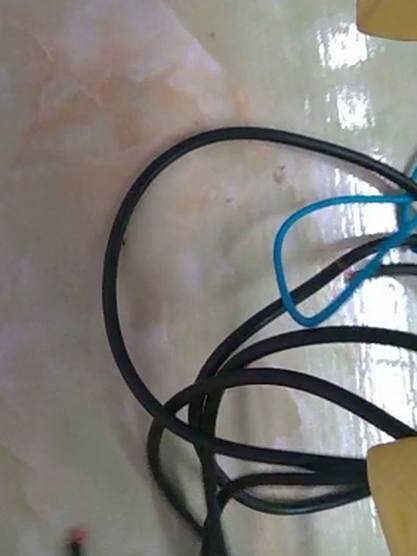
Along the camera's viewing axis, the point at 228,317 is 5.7 inches out.
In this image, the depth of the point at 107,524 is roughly 5.6 inches.
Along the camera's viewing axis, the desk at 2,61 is 4.9 inches out.
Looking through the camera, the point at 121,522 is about 5.6 inches away.
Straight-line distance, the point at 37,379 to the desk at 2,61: 2.9 inches.
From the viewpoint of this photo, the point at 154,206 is 5.4 inches away.
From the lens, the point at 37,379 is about 5.2 inches away.
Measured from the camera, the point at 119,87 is 5.2 inches away.
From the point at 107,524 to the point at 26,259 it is 2.7 inches.
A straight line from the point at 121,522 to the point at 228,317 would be 2.2 inches long.
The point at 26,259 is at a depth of 5.1 inches.
